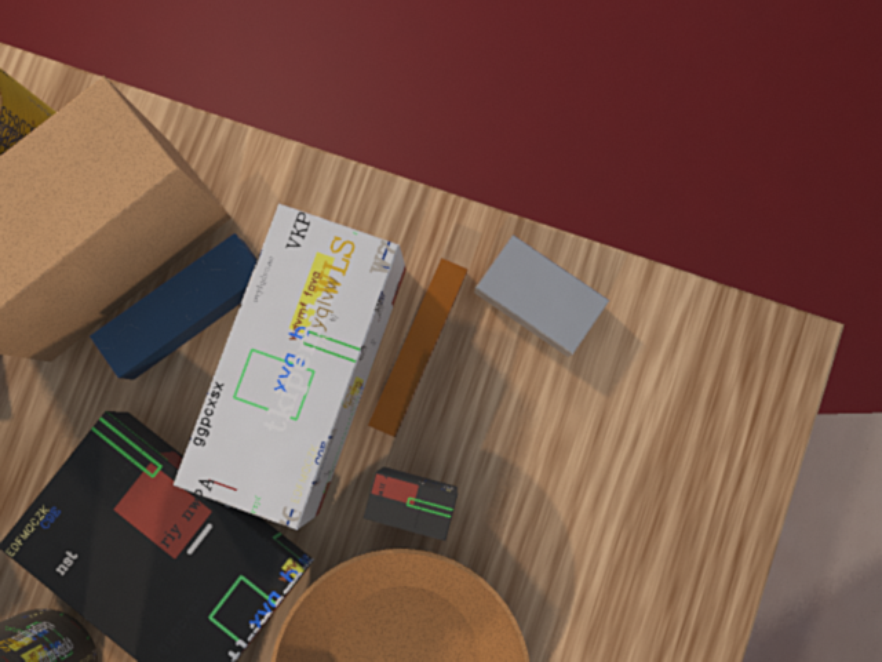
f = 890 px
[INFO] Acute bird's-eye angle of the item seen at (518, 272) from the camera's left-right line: 35°
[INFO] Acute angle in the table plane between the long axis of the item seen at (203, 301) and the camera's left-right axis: 36°
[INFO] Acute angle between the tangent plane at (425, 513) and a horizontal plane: 0°
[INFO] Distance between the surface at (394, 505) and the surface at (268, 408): 3.2 inches
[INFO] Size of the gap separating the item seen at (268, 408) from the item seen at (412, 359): 0.4 inches
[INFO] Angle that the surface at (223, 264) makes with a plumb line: 90°
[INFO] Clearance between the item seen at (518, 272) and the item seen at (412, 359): 0.3 inches
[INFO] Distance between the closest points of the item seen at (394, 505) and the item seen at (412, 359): 0.7 inches
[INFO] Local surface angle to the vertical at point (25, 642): 0°
